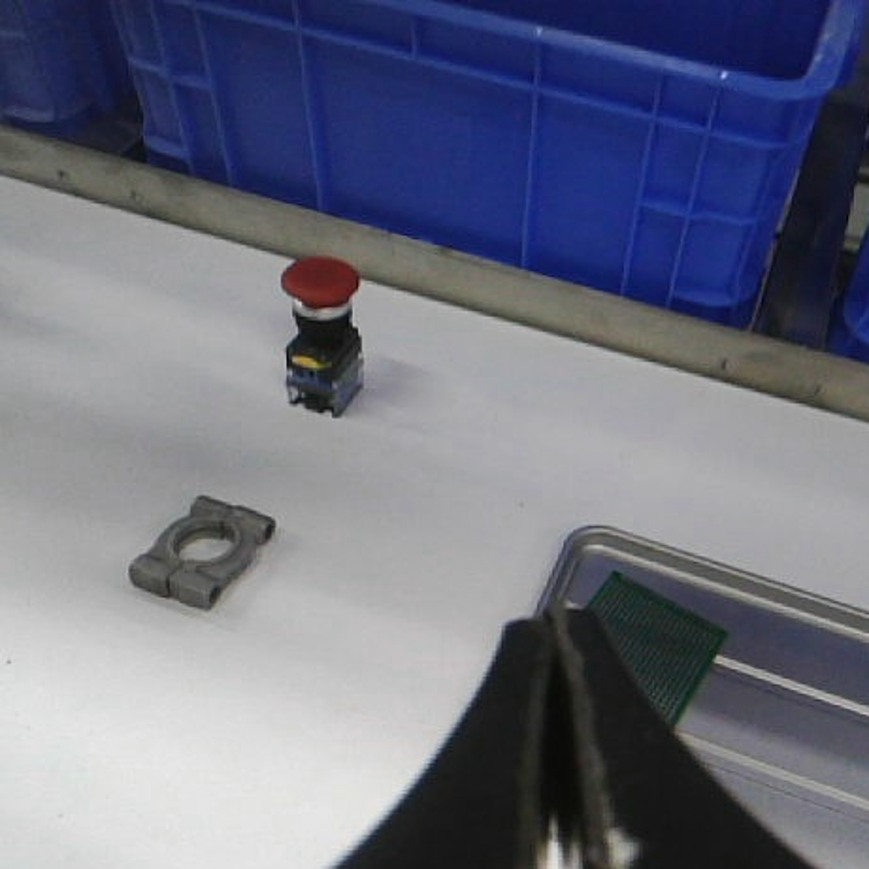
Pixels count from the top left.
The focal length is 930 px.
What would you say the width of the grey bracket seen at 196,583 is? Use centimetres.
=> about 5.1 cm
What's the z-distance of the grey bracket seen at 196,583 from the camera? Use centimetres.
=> about 39.3 cm
